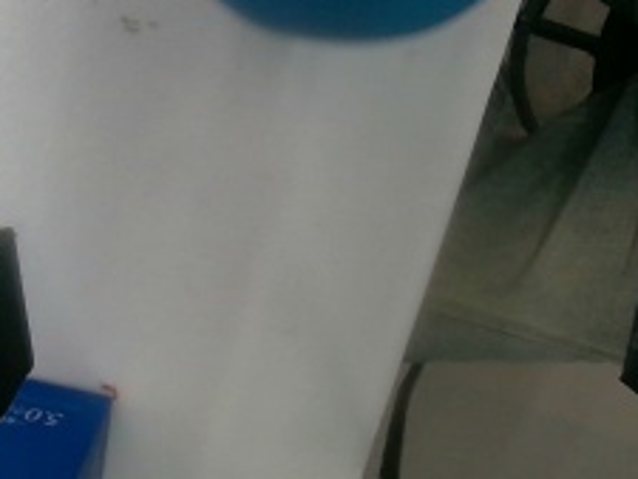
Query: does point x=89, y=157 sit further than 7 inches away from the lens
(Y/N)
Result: Y
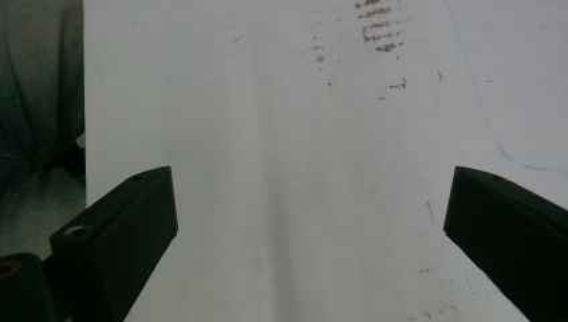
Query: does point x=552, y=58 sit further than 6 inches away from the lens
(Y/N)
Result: Y
